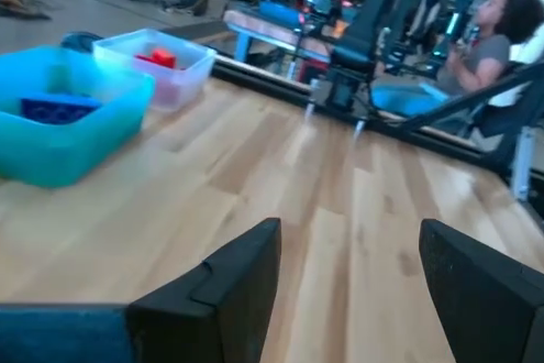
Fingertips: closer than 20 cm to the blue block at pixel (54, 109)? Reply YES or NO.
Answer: NO.
